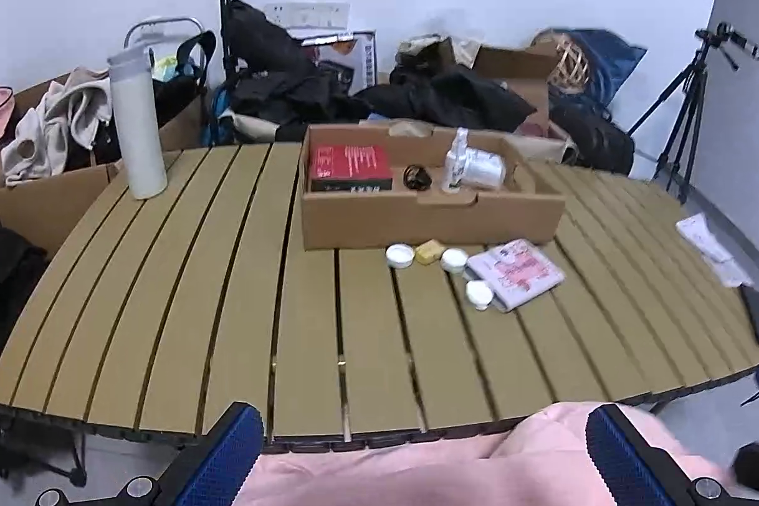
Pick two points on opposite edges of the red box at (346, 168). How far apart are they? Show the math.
Physical size: about 10.9 cm
Edge pixels: (308, 168), (391, 168)
Apparent size = 391 - 308 = 83 px
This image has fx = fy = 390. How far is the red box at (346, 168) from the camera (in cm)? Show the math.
Distance = focal length * physical size / apparent size = 390 * 10.9 / 83 = 51.2 cm
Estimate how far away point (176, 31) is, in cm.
75.2
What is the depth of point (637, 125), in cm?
110.7
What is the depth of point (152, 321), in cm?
30.3
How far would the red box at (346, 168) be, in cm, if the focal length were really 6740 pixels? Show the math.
Distance = focal length * physical size / apparent size = 6740 * 10.9 / 83 = 885.1 cm
